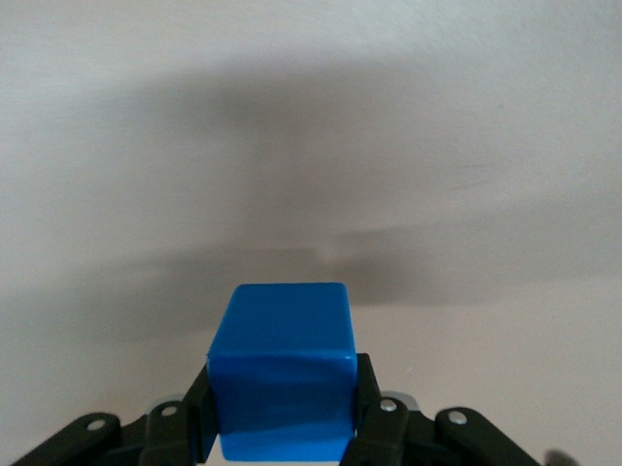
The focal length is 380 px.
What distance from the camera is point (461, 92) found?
0.177 m

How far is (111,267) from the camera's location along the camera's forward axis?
23.5 cm

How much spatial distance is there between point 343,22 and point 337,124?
4.5 cm

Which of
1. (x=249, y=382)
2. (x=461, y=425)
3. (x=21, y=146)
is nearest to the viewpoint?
(x=461, y=425)

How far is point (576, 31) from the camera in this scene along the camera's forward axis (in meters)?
0.163

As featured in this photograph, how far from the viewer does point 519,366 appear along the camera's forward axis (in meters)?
0.247

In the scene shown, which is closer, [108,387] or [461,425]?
[461,425]

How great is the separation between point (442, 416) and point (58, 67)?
22.6cm

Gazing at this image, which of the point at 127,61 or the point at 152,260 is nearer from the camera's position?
the point at 127,61

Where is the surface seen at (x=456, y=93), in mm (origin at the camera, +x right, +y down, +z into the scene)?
(68, -67, 178)

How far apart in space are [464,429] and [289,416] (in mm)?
59

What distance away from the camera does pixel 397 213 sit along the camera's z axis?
0.205 metres

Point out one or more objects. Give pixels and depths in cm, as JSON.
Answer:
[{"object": "blue block", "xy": [282, 381], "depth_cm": 12.7}]

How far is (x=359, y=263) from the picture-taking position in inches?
8.62

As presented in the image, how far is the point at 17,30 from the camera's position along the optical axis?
7.06 inches

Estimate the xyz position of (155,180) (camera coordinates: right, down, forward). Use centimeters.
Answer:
(-8.7, -3.0, 20.8)

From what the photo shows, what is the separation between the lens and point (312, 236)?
21.4 cm

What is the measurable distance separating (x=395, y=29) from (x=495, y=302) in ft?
0.534
